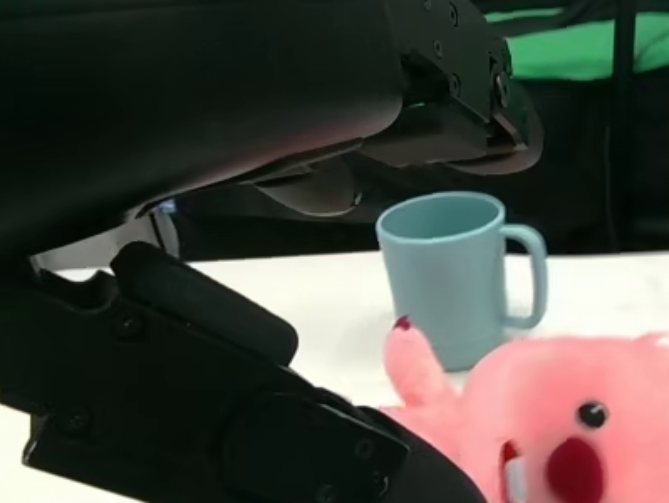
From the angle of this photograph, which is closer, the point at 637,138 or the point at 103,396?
the point at 103,396

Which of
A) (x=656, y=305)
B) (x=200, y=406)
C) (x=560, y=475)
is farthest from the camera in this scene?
(x=656, y=305)

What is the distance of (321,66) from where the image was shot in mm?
83

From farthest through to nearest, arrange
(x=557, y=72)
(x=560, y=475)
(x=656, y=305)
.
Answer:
(x=557, y=72), (x=656, y=305), (x=560, y=475)

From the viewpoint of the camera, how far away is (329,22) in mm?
85

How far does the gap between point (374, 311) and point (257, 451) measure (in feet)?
1.400

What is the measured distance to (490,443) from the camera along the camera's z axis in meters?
0.229

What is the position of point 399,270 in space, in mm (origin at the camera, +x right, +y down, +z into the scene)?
(42, 13, 421)

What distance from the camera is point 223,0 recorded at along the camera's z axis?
7.5 centimetres

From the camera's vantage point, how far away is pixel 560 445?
0.216 metres

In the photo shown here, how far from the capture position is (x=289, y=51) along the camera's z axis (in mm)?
80

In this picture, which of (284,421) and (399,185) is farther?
(399,185)

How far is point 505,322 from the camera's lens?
432mm

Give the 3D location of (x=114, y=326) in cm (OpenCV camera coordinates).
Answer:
(-2.8, 1.0, 8.9)

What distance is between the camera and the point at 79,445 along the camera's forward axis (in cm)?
8.6

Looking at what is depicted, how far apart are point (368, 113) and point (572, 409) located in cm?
16.9

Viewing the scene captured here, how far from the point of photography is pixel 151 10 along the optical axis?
0.069 m

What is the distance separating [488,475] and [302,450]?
147 mm

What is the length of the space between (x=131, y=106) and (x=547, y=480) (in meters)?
0.194

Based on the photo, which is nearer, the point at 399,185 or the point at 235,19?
the point at 235,19

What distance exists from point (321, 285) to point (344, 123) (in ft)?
1.610

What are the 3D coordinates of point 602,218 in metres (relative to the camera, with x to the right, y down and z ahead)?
(0.323, -0.040, 0.774)

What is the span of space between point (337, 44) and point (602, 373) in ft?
0.598
